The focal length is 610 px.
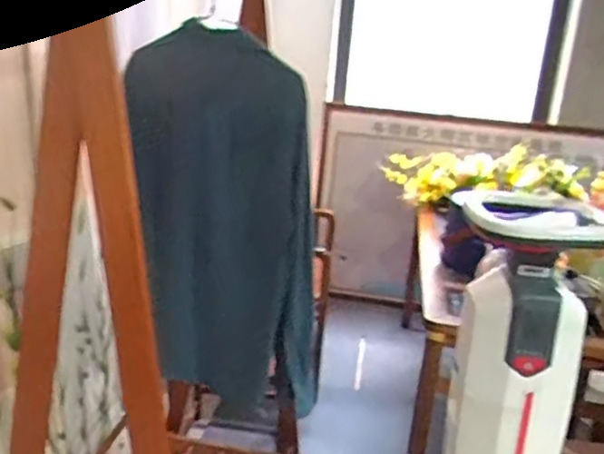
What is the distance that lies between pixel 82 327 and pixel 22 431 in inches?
20.27

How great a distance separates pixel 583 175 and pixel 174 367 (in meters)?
1.935

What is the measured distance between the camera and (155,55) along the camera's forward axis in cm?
120.5

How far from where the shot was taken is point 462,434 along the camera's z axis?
4.023 ft

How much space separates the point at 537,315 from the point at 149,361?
0.717 meters

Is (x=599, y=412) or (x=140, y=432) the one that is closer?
(x=140, y=432)

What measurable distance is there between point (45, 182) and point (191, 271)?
656 millimetres

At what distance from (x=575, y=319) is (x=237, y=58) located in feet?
2.554

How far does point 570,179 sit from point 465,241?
0.715 meters

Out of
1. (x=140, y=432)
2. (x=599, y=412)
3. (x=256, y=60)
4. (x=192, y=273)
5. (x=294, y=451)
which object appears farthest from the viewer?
(x=294, y=451)

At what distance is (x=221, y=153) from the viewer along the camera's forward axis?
120.2cm

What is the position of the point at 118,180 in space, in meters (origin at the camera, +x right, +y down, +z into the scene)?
(-0.208, -0.053, 0.696)

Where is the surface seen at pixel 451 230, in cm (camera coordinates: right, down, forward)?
(50.4, 1.1, 207.5)

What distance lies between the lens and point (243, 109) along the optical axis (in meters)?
1.129

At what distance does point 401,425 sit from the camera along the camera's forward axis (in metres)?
2.629

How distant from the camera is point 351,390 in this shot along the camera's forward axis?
2717 millimetres

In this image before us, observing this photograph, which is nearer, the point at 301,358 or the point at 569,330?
the point at 569,330

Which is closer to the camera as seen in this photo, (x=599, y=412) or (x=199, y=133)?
(x=199, y=133)

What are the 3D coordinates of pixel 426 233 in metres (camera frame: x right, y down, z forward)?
(0.476, 0.026, 2.344)

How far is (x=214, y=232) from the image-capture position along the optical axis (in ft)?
4.225

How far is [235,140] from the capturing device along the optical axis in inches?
46.11

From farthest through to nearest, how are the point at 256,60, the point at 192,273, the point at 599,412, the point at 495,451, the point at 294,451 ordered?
the point at 294,451 → the point at 599,412 → the point at 192,273 → the point at 495,451 → the point at 256,60

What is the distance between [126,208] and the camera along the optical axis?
707 millimetres
